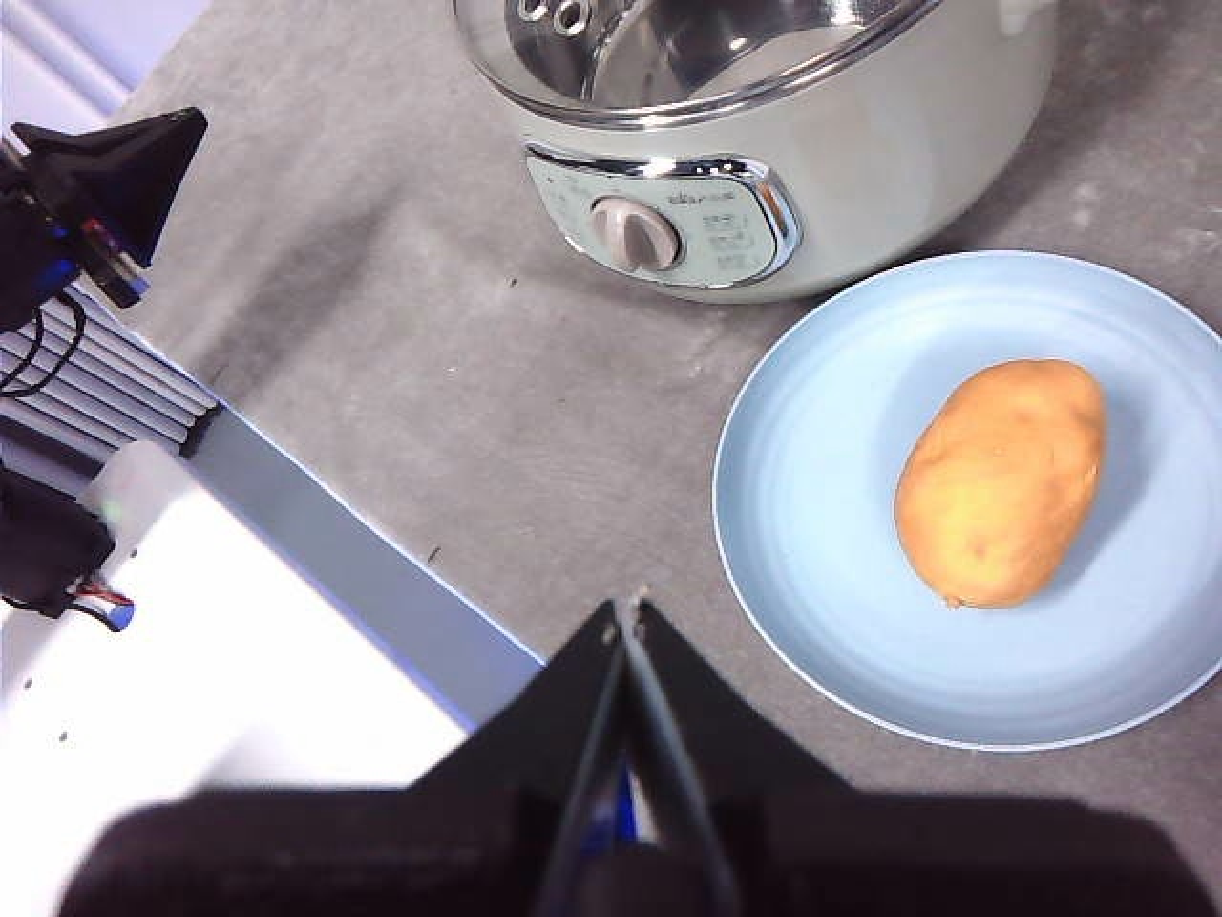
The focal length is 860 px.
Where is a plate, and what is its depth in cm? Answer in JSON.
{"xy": [1072, 667], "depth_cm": 30.8}
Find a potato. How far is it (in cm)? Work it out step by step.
Location: (995, 495)
Edge pixels: (943, 595), (1059, 362)
Apparent span = sqrt((1059 - 943)^2 + (595 - 362)^2) = 260 px
Physical span ≈ 9.0 cm
Depth = focal length * physical span / apparent span = 860 * 9.0 / 260 = 29.8 cm
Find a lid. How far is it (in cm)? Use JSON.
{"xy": [587, 62], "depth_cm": 44.8}
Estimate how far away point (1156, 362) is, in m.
0.334
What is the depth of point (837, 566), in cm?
35.2
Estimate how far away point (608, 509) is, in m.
0.408
